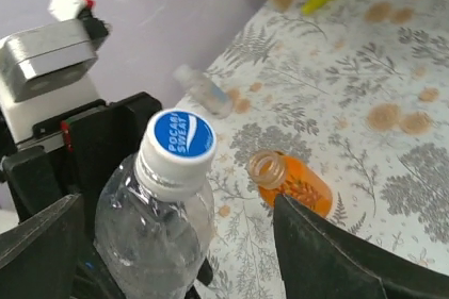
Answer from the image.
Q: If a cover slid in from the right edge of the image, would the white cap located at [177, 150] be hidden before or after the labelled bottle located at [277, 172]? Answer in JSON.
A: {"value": "after"}
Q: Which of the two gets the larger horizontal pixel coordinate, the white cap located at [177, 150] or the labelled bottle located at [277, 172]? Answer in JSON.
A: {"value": "the labelled bottle"}
